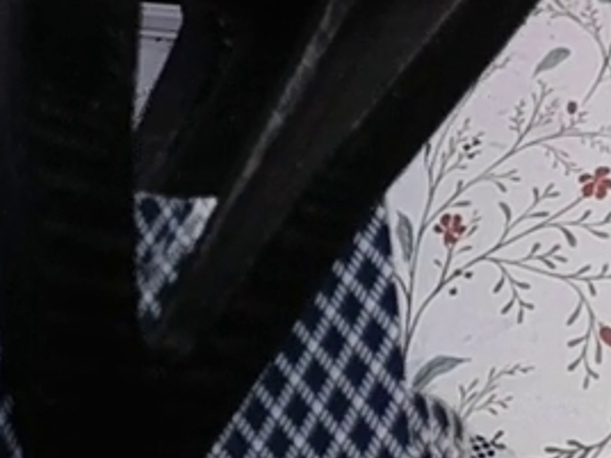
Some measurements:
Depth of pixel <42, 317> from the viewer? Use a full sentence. The estimated depth of pixel <42, 317> from the camera is 2.2 inches.
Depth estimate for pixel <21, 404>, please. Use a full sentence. Pixel <21, 404> sits 2.3 inches from the camera.
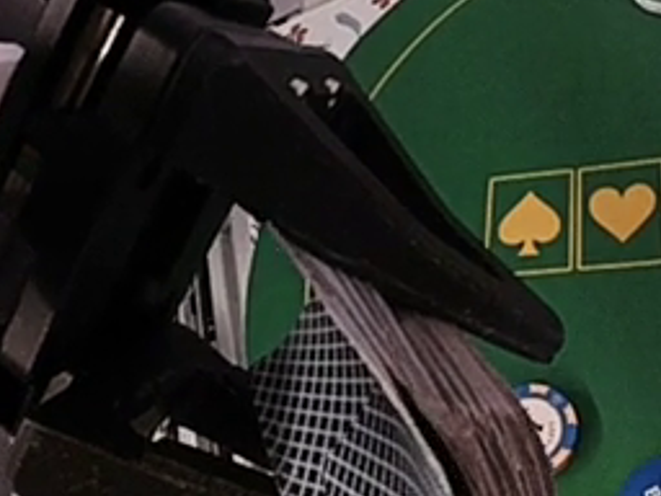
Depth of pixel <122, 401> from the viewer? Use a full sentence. The estimated depth of pixel <122, 401> from the camera is 6.6 inches.
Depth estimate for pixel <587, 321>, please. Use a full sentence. Pixel <587, 321> sits 14.9 inches from the camera.
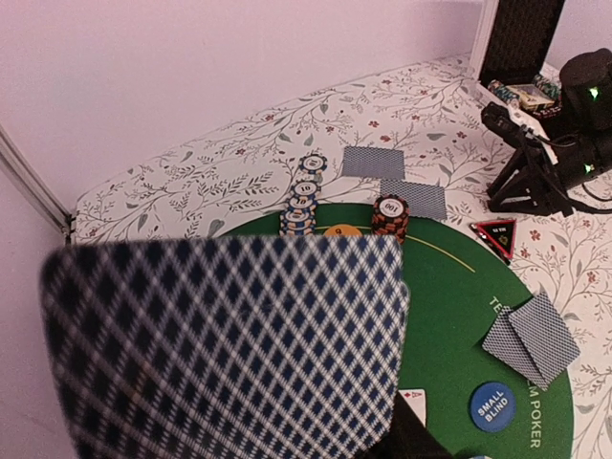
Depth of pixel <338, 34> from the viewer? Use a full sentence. The estimated depth of pixel <338, 34> from the camera is 19.5 inches.
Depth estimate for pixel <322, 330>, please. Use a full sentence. Pixel <322, 330> sits 2.2 inches from the camera.
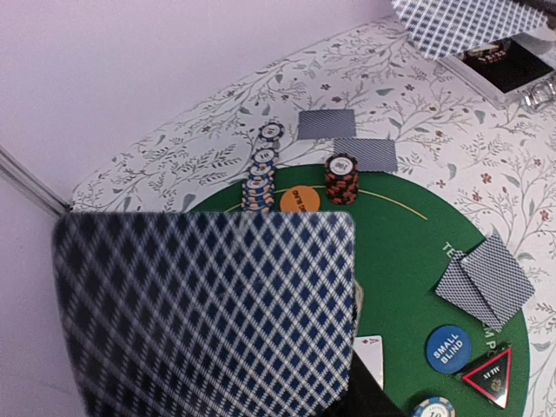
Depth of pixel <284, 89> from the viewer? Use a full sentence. The estimated depth of pixel <284, 89> from the camera is 19.2 inches.
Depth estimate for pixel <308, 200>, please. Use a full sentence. Pixel <308, 200> sits 13.9 inches from the camera.
